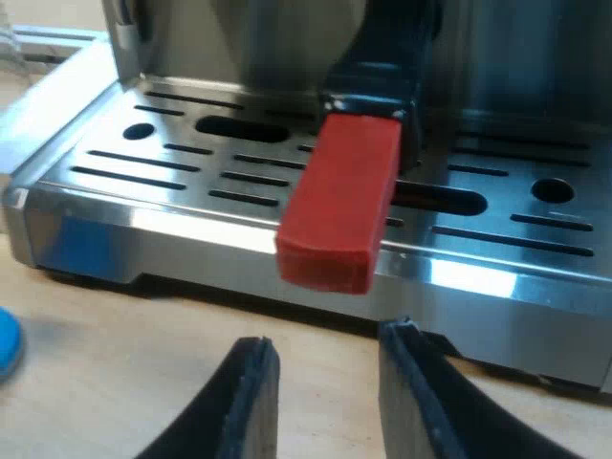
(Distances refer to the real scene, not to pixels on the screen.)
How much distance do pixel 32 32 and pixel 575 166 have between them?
46.0cm

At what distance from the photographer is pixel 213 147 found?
31.7 centimetres

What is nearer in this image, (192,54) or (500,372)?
(500,372)

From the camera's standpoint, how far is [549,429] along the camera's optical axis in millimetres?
249

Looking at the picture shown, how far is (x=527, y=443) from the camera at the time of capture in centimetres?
7.0

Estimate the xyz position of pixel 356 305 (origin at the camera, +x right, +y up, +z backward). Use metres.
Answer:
(0.019, -0.030, -0.262)

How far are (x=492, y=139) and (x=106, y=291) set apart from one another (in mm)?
223

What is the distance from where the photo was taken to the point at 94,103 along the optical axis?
1.206 ft

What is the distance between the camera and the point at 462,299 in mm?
243

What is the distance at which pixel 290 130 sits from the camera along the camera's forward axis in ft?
1.073

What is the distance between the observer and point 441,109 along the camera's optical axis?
32.8cm

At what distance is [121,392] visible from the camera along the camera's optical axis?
0.275m

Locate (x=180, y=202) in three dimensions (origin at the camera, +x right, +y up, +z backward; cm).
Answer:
(-6.5, 1.8, -28.4)

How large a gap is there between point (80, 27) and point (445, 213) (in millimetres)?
467

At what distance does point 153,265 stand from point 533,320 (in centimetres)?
17.6

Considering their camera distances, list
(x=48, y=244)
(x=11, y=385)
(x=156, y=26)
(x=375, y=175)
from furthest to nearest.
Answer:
(x=156, y=26), (x=48, y=244), (x=11, y=385), (x=375, y=175)

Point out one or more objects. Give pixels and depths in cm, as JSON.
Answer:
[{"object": "espresso machine", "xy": [240, 38], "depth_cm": 34.1}, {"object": "counter", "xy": [116, 382], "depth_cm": 27.9}, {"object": "handle", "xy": [382, 57], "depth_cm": 16.2}]

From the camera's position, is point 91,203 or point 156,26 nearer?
point 91,203
